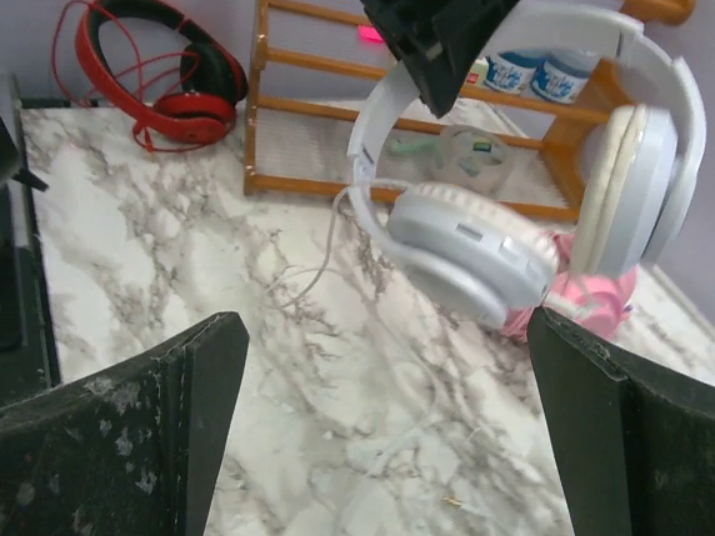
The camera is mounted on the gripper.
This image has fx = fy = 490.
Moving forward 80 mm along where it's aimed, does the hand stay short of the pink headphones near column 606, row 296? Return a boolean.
True

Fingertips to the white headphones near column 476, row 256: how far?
3.4 in

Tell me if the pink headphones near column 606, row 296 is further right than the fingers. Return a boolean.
True

